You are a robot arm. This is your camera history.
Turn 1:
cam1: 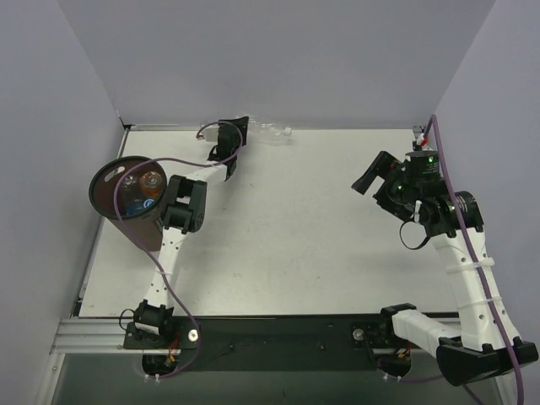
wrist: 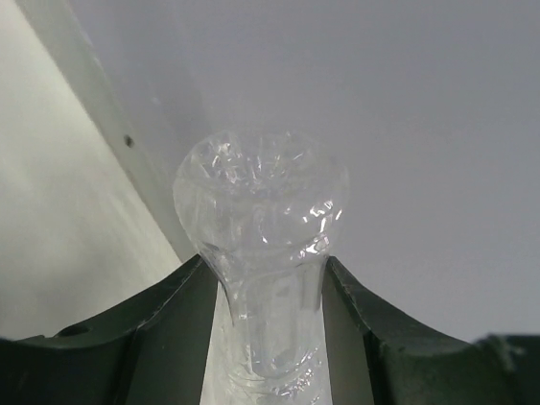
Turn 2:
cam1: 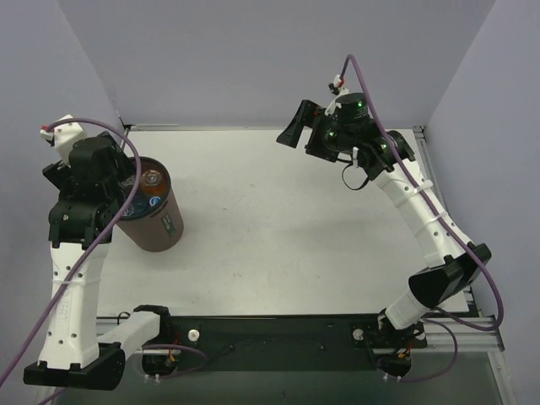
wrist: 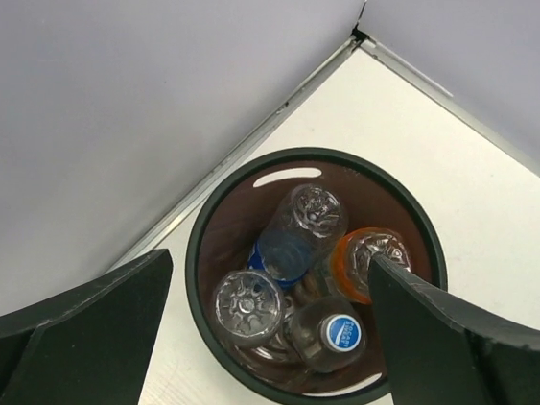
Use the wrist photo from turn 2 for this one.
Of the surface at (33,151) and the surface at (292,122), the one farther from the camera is the surface at (292,122).
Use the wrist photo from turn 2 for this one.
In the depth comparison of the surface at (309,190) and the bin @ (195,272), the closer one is the bin @ (195,272).
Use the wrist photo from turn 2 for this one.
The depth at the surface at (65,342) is 80 millimeters.
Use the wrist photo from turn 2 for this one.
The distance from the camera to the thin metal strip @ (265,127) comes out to 608 millimeters.
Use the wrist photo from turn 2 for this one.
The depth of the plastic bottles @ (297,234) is 328 millimeters.
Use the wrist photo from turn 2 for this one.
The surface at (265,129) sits 607 millimeters from the camera.
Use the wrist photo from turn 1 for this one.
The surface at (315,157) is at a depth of 154 millimeters.
